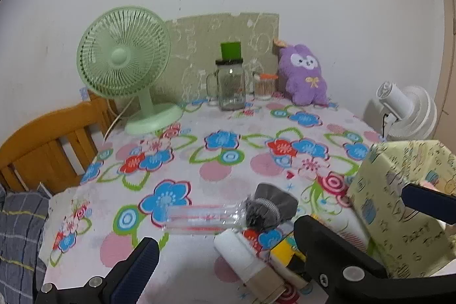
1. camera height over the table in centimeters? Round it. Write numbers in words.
Twenty-one centimetres.
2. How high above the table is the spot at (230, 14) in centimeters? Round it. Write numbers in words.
Twenty-eight centimetres.
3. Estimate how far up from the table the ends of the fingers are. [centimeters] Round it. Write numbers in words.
Nine centimetres.
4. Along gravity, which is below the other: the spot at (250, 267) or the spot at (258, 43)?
The spot at (250, 267).
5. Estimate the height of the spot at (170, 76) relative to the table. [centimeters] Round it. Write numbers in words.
Ten centimetres.
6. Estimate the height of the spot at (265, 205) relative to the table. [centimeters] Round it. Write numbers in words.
Four centimetres.
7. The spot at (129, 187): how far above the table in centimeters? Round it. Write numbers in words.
Zero centimetres.
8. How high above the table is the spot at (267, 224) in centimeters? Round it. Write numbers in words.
Two centimetres.
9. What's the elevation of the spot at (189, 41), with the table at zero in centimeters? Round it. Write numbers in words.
Twenty centimetres.
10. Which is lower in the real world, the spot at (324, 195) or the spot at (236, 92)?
The spot at (324, 195).
